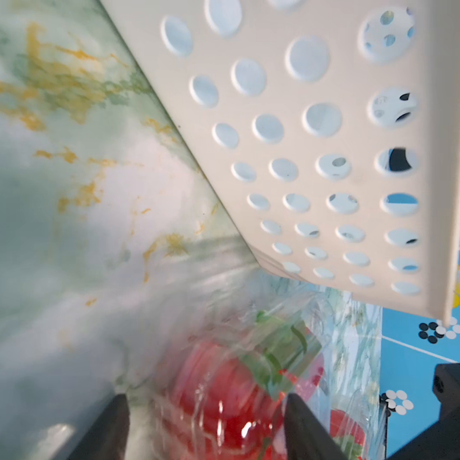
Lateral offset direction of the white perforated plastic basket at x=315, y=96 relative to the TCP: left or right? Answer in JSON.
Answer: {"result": "right"}
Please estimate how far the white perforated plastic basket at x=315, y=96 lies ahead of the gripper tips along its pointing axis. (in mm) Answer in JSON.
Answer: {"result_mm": 19}
